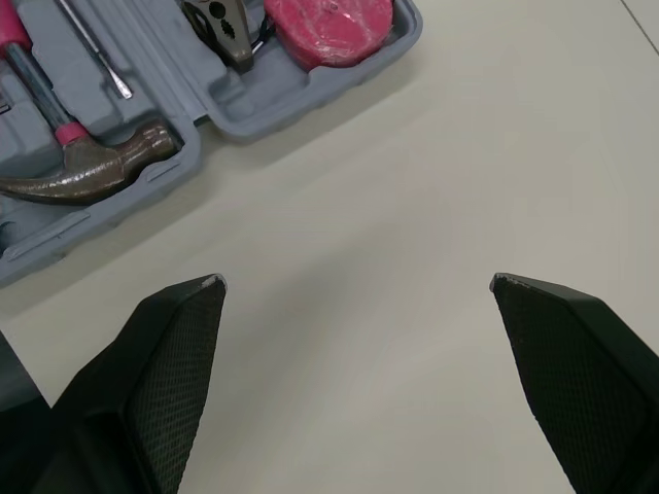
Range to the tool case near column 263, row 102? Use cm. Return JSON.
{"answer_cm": 19.6}
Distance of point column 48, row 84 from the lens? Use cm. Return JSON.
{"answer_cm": 17.9}
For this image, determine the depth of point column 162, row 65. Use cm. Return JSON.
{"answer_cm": 18.3}
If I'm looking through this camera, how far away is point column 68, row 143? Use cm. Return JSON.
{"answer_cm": 17.5}
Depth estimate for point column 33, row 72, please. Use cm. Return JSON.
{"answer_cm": 17.8}
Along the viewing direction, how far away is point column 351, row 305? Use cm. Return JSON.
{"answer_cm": 19.5}
